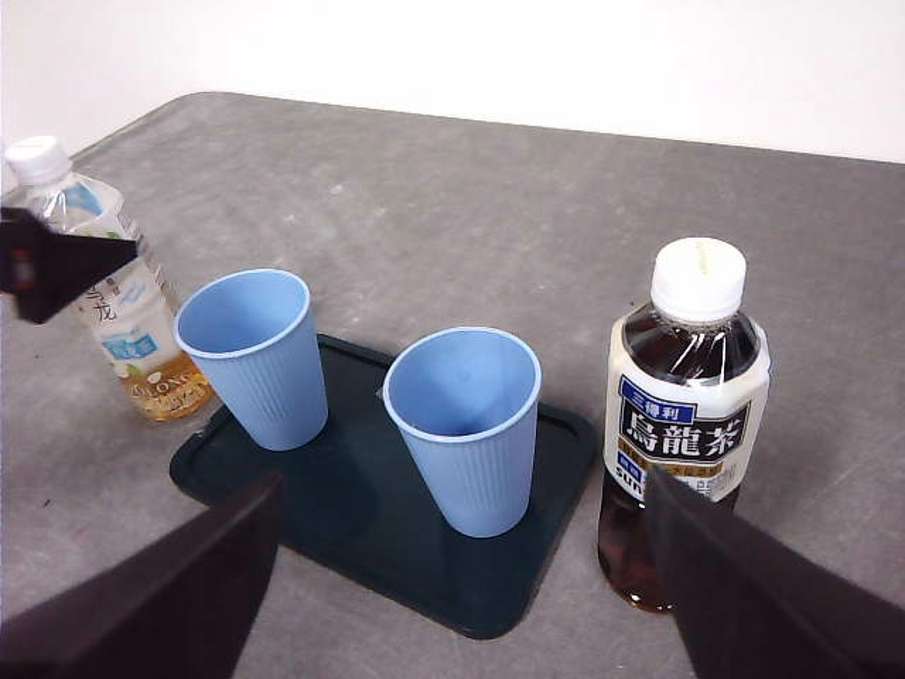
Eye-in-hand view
If you flipped this picture across its vertical axis, on which side of the bottle seen at <689, 360> would the blue cup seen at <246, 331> be: right or left?
Answer: right
Rotate the picture so its right edge becomes the top. Is the blue cup now above or below the bottle seen at <689, 360>?
Answer: below
Sorting items by how far they are from the camera, farthest first, does the bottle seen at <689, 360> come after the blue cup?
Answer: yes
Moving the blue cup and the bottle seen at <689, 360> only sideways so that one eclipses the other as seen from the camera, which does the eclipsing, the blue cup or the bottle seen at <689, 360>?
Answer: the bottle
